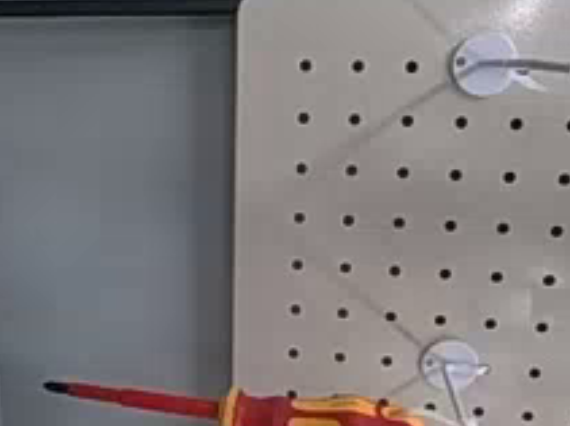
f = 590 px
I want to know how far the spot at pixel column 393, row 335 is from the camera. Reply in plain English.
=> In this image, the depth of the spot at pixel column 393, row 335 is roughly 358 mm.
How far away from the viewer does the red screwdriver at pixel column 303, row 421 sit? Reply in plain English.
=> Seen from the camera, the red screwdriver at pixel column 303, row 421 lies at a depth of 277 mm.
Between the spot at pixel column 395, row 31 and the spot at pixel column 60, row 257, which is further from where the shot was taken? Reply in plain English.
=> Of the spot at pixel column 60, row 257 and the spot at pixel column 395, row 31, the one farther from the camera is the spot at pixel column 60, row 257.
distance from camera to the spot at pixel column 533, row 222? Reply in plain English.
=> From the lens, the spot at pixel column 533, row 222 is about 338 mm away.
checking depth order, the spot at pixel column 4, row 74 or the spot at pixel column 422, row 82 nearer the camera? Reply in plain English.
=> Of the spot at pixel column 4, row 74 and the spot at pixel column 422, row 82, the one in front from the camera's view is the spot at pixel column 422, row 82.
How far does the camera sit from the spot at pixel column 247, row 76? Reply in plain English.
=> From the lens, the spot at pixel column 247, row 76 is about 338 mm away.
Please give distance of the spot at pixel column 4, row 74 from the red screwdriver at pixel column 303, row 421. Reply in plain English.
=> The distance from the spot at pixel column 4, row 74 to the red screwdriver at pixel column 303, row 421 is 293 mm.
